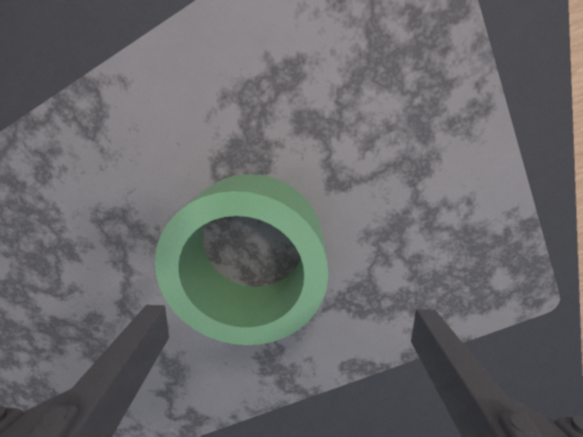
Tell me how far into the scene pixel (3,320) sits, measured from the camera. [m] Answer in a sentence.
Answer: The distance from the camera to pixel (3,320) is 0.259 metres.
I want to know how far pixel (3,320) is from pixel (284,98). [m] Answer in a sentence.
Answer: A string stretched from pixel (3,320) to pixel (284,98) would measure 0.300 metres.
Depth comparison between pixel (66,305) and pixel (284,98): which is farther? Answer in a sentence.
Answer: Of pixel (66,305) and pixel (284,98), the camera is farther from pixel (66,305).
What's the front-to-back distance from pixel (369,170) to pixel (157,362), relative to the camera? [m] Answer in a sentence.
Answer: Pixel (157,362) is farther from the camera than pixel (369,170) by 0.063 metres.
Give the depth of pixel (123,103) relative to the camera. [m] Answer in a sentence.
Answer: Pixel (123,103) has a depth from the camera of 0.197 metres.
What's the range from the camera to pixel (7,98)? [m] Answer in a sentence.
Answer: The z-distance from the camera to pixel (7,98) is 0.199 metres.
